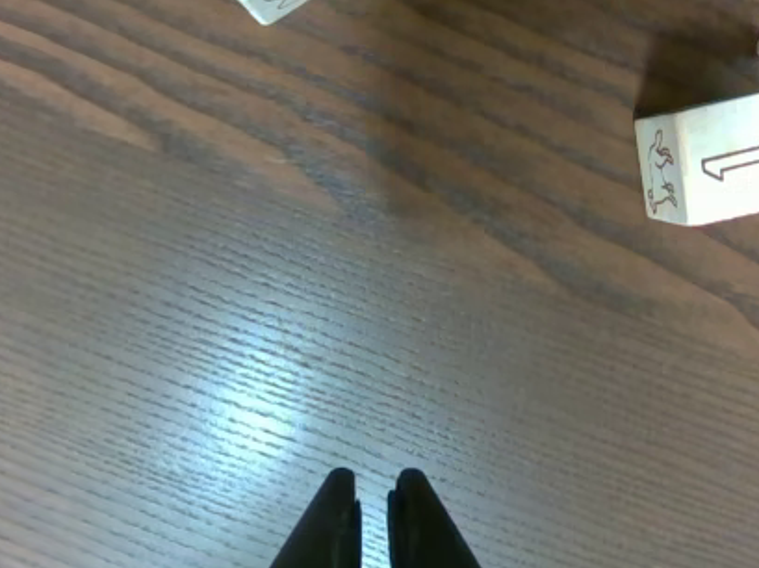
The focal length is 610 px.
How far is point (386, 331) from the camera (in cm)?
19.8
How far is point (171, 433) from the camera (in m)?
0.208
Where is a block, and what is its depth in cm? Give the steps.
Position in the image: (719, 158)
Opposite edges: (707, 104), (732, 217)
Apparent size = √((732 − 707)² + (217 − 104)²) = 116 px
True size ≈ 3.0 cm
Distance from the camera = focal length × true size ÷ apparent size = 610 × 3.0 ÷ 116 = 15.8 cm
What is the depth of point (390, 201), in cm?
18.9
